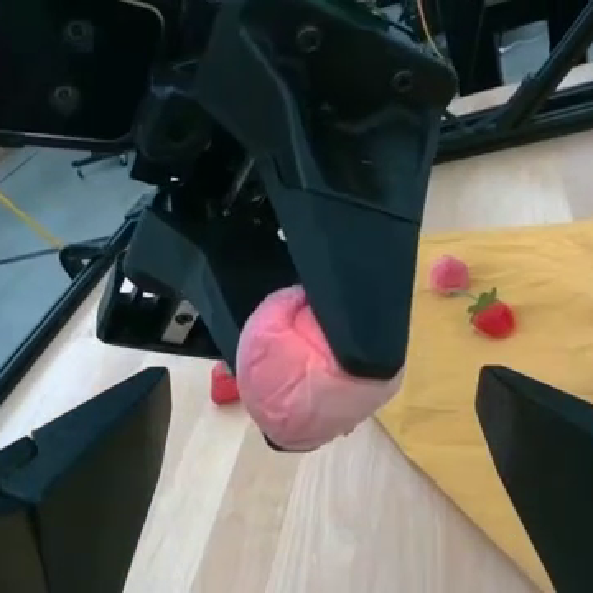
**Along the approach direction, how far is the strawberry at (493, 320) past the fingertips? Give it in inches. Number only.**
9.2

**L/R offset to the pink ball at (310, 402) from the tips? Give it in inches.**
left 0.2

**What's the left-right separation from the fingertips to the strawberry at (493, 320)? Give it in inches.**
right 5.2

**Depth of the pink ball at (310, 402) from the viewer? Give it in inches. Number only.**
3.7

